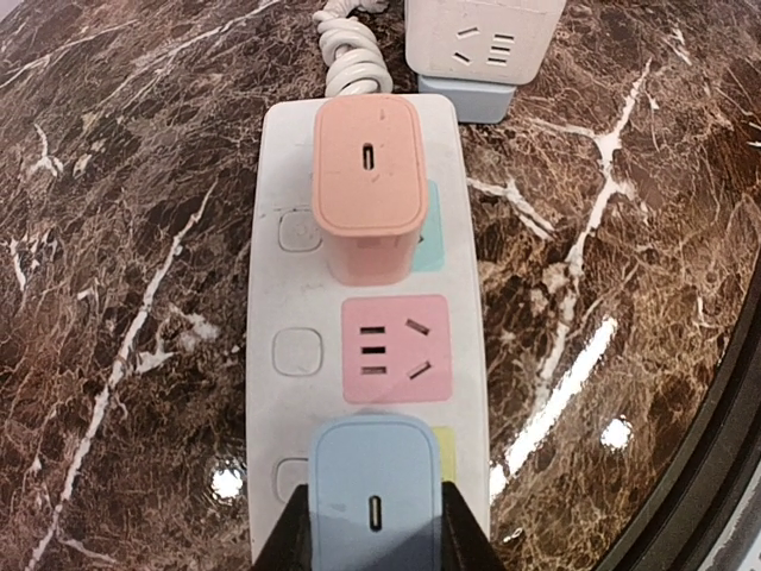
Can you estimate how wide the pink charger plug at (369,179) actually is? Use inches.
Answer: 1.1
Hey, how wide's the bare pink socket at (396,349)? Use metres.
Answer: 0.032
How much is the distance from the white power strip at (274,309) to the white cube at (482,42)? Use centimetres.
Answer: 12.2
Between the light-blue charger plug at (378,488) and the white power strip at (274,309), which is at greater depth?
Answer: white power strip
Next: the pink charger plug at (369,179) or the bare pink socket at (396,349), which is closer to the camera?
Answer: pink charger plug
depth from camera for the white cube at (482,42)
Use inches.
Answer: 5.1
